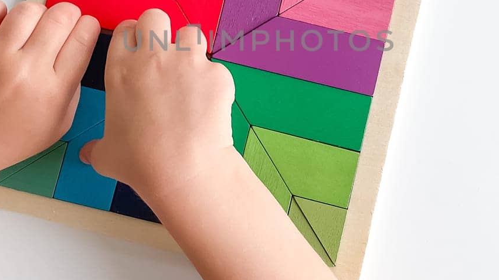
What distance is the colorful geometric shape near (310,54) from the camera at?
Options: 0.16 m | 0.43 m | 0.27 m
0.43 m
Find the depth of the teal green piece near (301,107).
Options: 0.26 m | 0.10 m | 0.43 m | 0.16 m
0.43 m
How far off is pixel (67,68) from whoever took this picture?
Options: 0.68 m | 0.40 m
0.40 m
